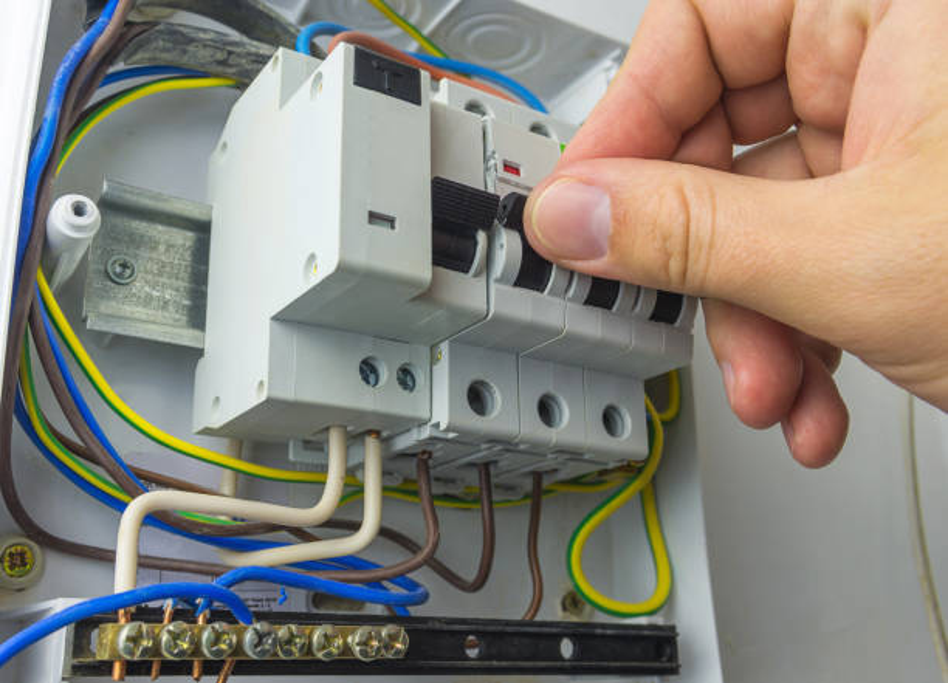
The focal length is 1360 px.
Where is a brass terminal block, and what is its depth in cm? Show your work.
Location: (248, 643)
Edge pixels: (96, 643), (406, 643)
Size in pixels = 406 - 96 = 310 px
True size ~ 6.2 cm
Distance = focal length * true size / size in pixels = 1360 * 6.2 / 310 = 27.2 cm
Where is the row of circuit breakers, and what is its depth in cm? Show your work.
Location: (412, 282)
Edge pixels: (222, 143), (645, 454)
Size in pixels = sqrt((645 - 222)**2 + (454 - 143)**2) = 525 px
True size ~ 11.9 cm
Distance = focal length * true size / size in pixels = 1360 * 11.9 / 525 = 30.8 cm
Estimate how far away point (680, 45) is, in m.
0.341
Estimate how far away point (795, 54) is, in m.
0.335
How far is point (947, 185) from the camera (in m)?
0.260
